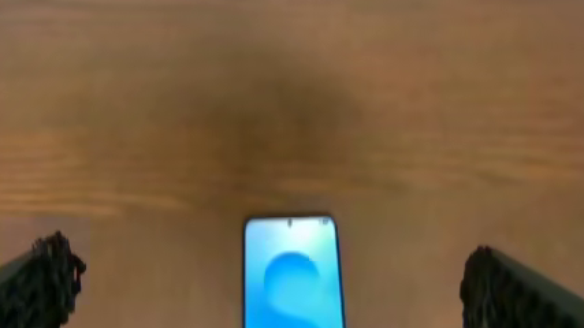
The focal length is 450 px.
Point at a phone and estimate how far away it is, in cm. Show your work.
Position in the image: (294, 302)
Edge pixels: (244, 287), (341, 287)
Size in pixels = 341 − 244 = 97 px
Real size ≈ 7.4 cm
Depth = focal length × real size / size in pixels = 450 × 7.4 / 97 = 34.3 cm
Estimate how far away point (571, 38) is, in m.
0.437
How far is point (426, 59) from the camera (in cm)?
43.2
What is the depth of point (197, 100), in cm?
42.2
